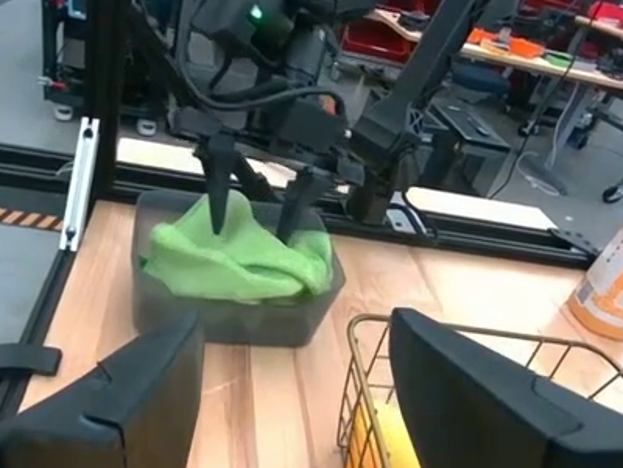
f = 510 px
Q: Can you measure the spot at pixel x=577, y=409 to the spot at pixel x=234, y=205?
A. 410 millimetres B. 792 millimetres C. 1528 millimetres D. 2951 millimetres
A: A. 410 millimetres
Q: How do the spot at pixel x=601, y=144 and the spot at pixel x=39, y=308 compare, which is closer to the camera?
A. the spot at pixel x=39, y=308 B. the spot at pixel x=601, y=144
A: A. the spot at pixel x=39, y=308
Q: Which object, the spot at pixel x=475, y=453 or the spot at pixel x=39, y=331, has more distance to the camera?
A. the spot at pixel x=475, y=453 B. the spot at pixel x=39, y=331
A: B. the spot at pixel x=39, y=331
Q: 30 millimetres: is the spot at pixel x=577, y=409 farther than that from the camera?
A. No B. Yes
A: B. Yes
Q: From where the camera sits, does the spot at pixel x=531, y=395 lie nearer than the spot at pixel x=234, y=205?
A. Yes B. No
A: A. Yes
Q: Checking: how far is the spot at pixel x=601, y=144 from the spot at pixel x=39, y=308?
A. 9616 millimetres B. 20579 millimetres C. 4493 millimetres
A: C. 4493 millimetres
